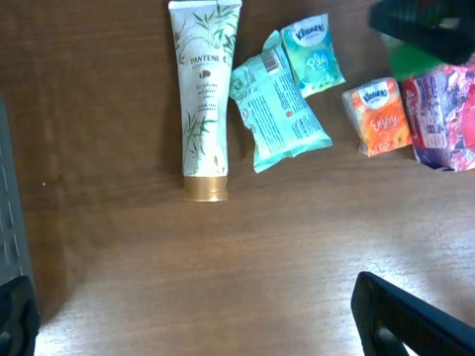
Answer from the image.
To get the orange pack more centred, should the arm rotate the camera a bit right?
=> yes
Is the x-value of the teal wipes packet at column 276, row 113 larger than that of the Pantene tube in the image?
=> yes
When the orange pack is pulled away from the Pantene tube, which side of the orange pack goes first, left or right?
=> right
